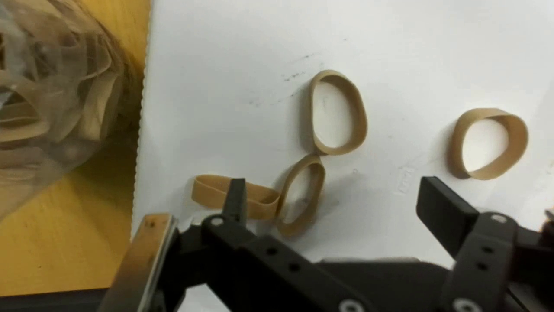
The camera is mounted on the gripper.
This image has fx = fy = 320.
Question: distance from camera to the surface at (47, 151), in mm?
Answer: 194

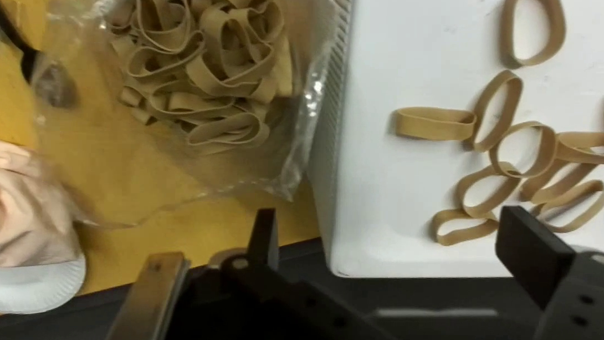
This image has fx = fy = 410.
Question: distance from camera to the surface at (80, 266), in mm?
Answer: 534

